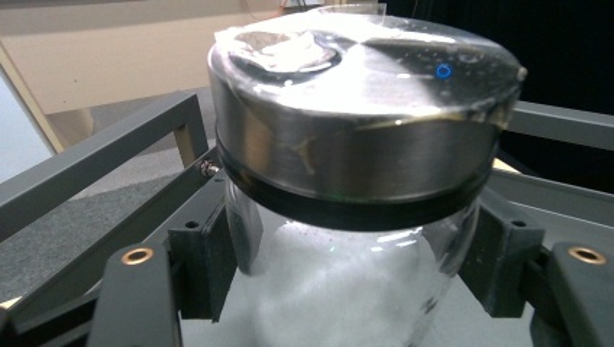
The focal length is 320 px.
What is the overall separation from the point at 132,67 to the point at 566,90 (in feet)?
4.862

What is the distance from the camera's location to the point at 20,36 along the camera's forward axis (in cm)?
105.3

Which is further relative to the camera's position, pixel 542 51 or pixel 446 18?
pixel 446 18

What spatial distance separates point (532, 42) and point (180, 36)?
1.242 m

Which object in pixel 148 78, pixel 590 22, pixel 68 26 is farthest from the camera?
pixel 148 78

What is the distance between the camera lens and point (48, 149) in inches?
47.65

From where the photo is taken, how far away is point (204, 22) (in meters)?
1.287

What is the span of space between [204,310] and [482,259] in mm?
72

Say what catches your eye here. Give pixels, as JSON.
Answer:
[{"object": "brushed metal lid", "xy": [351, 158]}]

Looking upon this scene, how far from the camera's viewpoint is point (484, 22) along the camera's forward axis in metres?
1.030

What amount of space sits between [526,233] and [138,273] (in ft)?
0.276

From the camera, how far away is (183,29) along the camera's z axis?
4.152ft

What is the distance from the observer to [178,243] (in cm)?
7.3

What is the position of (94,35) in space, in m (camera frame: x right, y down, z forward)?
(-0.780, -0.509, 1.145)

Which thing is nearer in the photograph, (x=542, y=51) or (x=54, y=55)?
(x=542, y=51)

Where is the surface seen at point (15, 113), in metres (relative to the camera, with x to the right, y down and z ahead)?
(-1.036, -0.215, 1.108)

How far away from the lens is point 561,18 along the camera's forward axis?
83.6cm

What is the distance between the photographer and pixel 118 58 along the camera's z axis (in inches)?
47.76
